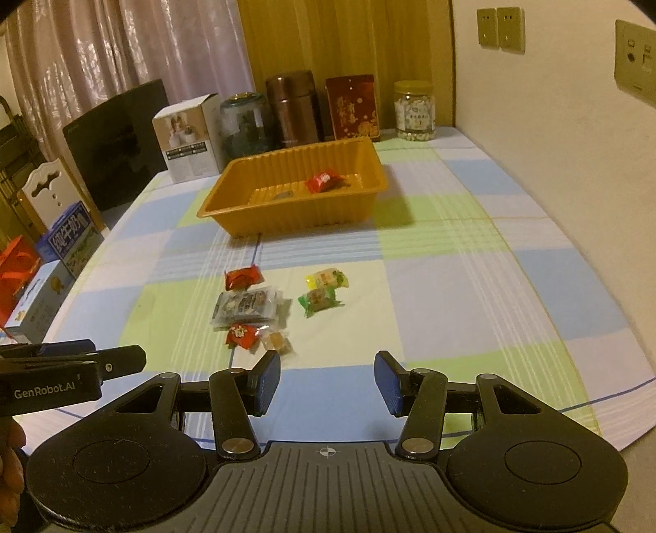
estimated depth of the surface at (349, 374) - 27.1 centimeters
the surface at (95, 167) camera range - 78.0 centimeters
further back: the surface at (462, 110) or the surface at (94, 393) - the surface at (462, 110)
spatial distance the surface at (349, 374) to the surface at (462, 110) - 71.1 centimeters
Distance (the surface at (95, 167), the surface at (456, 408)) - 117.9 centimeters
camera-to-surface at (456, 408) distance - 8.3 centimeters
